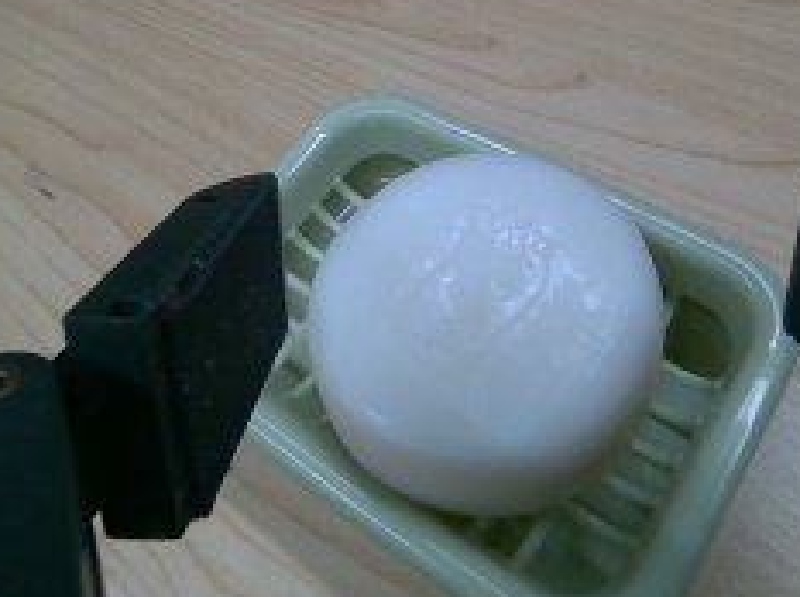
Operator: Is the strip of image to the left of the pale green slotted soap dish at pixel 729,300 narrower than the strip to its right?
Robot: no
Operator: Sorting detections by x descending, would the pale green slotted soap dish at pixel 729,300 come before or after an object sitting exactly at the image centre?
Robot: before
